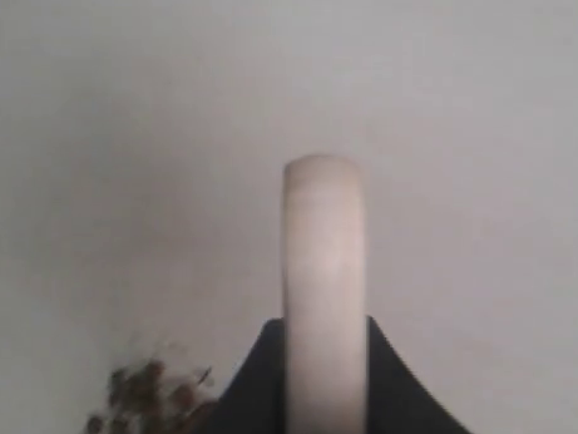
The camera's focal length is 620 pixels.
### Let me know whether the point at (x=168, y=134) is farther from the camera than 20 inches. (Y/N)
N

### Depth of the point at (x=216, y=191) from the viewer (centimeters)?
25.1 centimeters

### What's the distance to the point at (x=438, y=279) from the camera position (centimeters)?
19.7 centimeters

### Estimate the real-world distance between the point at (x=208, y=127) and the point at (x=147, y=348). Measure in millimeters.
95 millimeters

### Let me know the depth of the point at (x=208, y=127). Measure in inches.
10.1 inches

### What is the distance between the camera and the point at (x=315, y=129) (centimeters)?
22.8 centimeters

